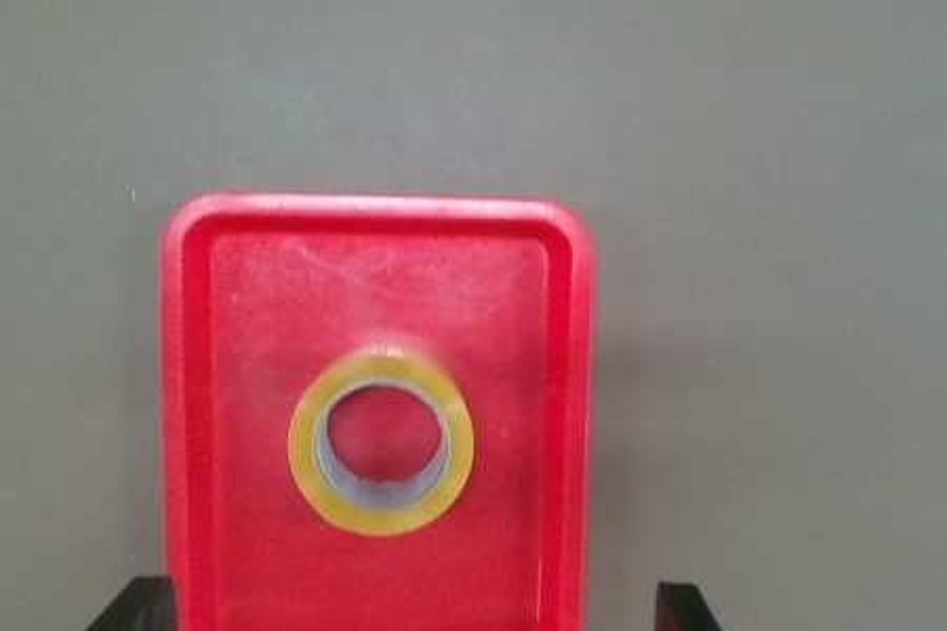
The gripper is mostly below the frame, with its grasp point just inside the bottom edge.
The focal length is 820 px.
[request] Which direction along the image's vertical axis must the gripper shift to point at the red tray seen at (306, 613)? Use a full sentence.
[reply] Judging by the wrist camera, the tool tip reaches alignment with the red tray seen at (306, 613) by moving down.
[request] Left or right of the claw is the tape seen at (356, 503)? Use a full sentence.
[reply] From the hand's current position, the tape seen at (356, 503) is to the left.
[request] Need depth of the red tray seen at (306, 613) from the camera. Measure in centimetres. A rough figure will do. Use a full sentence.
[reply] The red tray seen at (306, 613) appears at a camera distance of 55cm.
[request] Is the red tray seen at (306, 613) sitting left or right of the fingertips? Use a full sentence.
[reply] For alignment with the red tray seen at (306, 613), the direction of travel is left.
[request] Would the hand remain short of the tape seen at (356, 503) following a 19cm forward move along its axis? Yes or no?
[reply] yes
